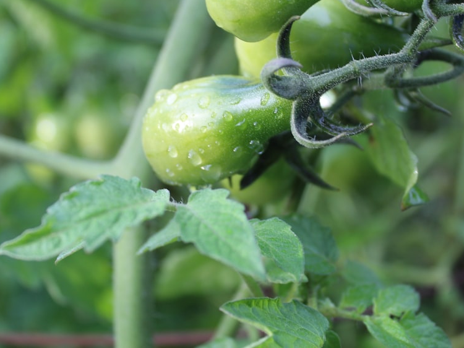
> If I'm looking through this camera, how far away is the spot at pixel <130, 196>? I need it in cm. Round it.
20 cm
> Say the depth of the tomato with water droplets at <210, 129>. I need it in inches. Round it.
9 in
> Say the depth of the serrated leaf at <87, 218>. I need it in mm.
196 mm
